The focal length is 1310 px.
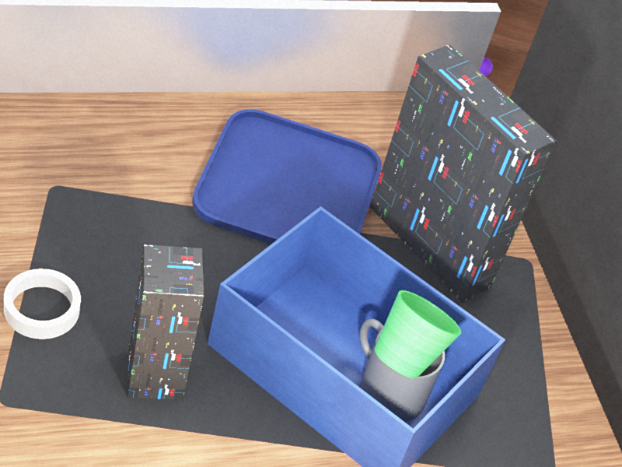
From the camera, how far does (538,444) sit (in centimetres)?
168.0

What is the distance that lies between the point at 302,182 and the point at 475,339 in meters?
0.401

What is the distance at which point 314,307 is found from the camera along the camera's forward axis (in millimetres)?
1760

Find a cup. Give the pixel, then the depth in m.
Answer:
(414, 335), 1.543 m

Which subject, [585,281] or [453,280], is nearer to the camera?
[453,280]

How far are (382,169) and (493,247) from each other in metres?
0.206

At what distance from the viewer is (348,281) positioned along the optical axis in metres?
1.759

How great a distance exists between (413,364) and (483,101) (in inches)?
14.01

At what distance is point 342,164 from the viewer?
1961mm

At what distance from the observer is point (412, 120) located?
176.4 centimetres

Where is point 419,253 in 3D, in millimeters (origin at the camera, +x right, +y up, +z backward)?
(154, -28, -1858)

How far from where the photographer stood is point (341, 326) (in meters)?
1.747

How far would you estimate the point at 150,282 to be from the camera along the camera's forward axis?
147.4cm

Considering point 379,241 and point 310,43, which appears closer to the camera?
point 379,241

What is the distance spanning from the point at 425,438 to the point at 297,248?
1.033ft

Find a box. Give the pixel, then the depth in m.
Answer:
(459, 171), 1.724 m

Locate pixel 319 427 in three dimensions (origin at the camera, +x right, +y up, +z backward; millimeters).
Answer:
(10, -240, -1622)

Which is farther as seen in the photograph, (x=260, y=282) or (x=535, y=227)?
(x=535, y=227)

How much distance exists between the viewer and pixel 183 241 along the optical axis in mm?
1800
